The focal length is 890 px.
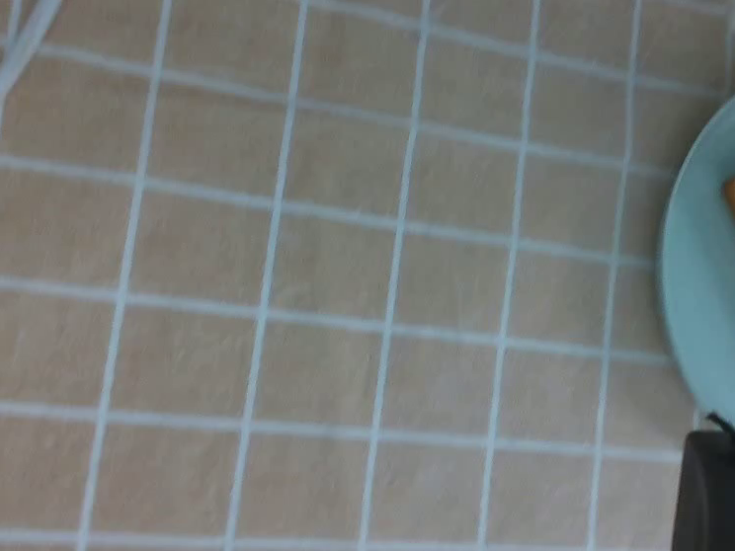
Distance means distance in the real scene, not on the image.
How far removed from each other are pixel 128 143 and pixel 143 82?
0.93 inches

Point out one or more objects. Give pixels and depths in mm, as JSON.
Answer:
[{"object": "pale mint plate", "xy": [710, 319], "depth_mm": 384}]

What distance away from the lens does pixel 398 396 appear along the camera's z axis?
0.35 metres

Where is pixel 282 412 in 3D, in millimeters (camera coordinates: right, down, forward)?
(-32, 51, 341)

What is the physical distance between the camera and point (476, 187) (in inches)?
14.44

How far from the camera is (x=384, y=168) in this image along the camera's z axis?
0.36 m

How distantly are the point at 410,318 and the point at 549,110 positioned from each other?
0.360ft

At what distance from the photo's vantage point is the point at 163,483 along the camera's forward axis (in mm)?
329

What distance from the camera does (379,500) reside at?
0.35 metres

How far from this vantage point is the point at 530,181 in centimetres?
37.3

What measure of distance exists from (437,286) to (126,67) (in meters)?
0.14

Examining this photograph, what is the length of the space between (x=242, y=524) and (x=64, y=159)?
0.476 feet

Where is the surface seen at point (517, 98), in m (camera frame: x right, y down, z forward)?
(0.063, -0.076, 0.374)

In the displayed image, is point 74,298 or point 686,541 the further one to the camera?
point 74,298

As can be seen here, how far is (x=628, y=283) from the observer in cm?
38.0

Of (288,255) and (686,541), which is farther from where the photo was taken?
(288,255)

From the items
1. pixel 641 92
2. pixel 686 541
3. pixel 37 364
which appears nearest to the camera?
pixel 686 541

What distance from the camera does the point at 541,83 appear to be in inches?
14.86
